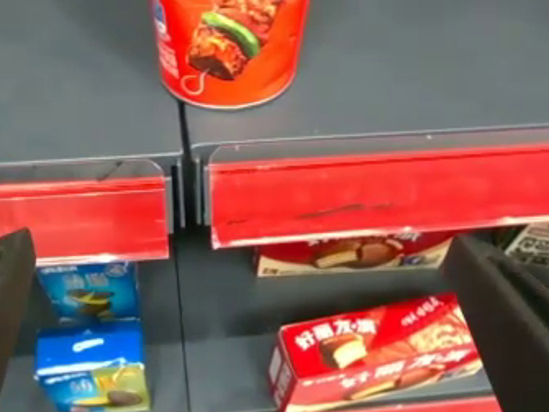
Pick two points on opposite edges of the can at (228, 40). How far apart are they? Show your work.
Physical size: about 6.0 cm
Endpoints: (158, 40), (300, 40)
Size in pixels = 300 - 158 = 142 px
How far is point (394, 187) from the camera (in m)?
0.240
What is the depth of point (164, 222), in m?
0.237
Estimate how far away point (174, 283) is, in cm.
64.9
